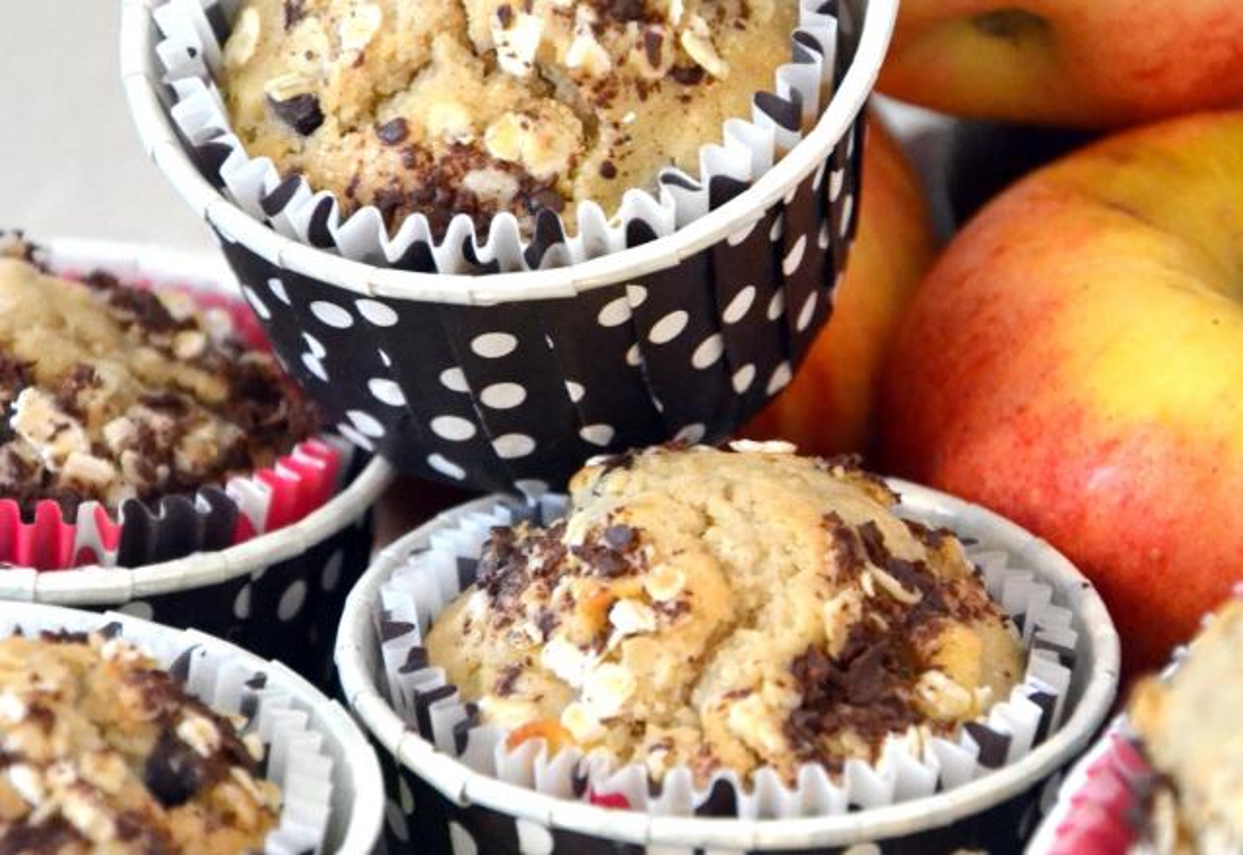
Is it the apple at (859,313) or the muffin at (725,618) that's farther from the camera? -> The apple.
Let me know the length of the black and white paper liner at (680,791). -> Approximately 2.3 in.
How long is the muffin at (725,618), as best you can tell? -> Approximately 2.0 in.
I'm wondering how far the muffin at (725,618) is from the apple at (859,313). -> Approximately 3.3 in.
